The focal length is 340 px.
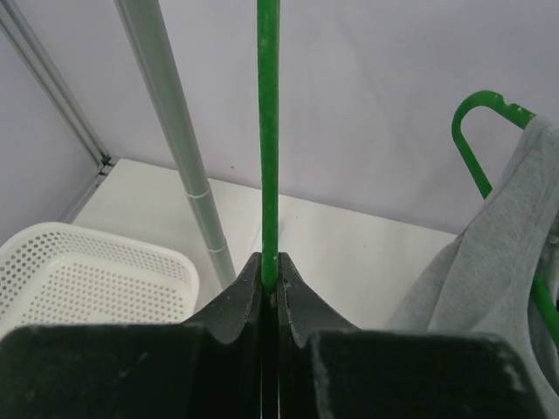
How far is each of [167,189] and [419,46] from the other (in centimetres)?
54.5

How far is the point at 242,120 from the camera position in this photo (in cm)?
59.9

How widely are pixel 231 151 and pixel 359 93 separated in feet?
0.93

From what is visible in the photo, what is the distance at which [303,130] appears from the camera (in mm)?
574

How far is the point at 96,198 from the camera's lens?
0.73m

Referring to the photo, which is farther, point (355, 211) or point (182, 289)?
point (355, 211)

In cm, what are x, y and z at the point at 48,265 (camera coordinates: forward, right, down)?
(62.1, -42.4, 9.8)

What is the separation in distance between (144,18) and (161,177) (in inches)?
24.81

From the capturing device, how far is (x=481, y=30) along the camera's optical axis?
379mm

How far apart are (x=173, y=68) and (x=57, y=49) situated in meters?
0.56

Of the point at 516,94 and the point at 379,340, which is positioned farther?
the point at 516,94

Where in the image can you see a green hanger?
(267, 131)

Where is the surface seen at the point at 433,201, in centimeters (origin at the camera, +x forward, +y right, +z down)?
(61.9, 28.0, -2.0)

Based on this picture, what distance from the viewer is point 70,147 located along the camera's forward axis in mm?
731

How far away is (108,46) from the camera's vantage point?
1.812 ft

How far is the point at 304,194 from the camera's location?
0.71m

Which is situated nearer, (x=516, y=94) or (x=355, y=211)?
(x=516, y=94)

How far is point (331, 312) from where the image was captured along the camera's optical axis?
8.5cm
